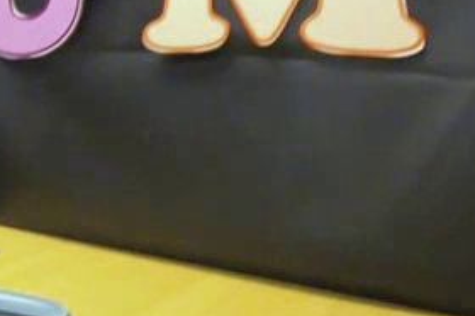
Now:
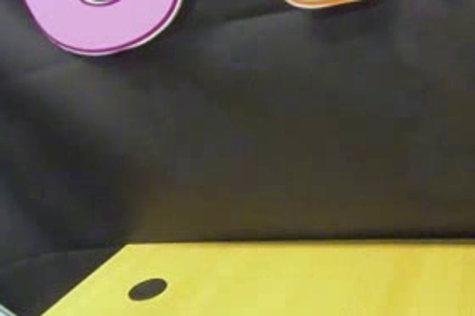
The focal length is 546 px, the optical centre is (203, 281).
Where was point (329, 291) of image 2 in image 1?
[101, 279]
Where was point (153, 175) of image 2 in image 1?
[15, 166]
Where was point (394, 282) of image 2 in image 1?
[154, 284]
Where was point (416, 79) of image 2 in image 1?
[225, 124]
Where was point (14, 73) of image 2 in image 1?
out of view
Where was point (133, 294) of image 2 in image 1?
out of view
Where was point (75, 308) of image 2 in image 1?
out of view
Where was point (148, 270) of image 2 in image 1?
out of view
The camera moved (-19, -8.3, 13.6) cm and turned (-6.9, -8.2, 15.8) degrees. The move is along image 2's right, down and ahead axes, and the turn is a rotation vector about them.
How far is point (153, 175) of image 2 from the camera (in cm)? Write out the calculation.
Match in image 1: (15, 166)
Lens distortion: too large to triangulate
Estimated depth ≈ 76.5 cm
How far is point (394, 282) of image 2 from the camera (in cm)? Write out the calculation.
Match in image 1: (154, 284)
Lens distortion: too large to triangulate
Estimated depth ≈ 60.5 cm
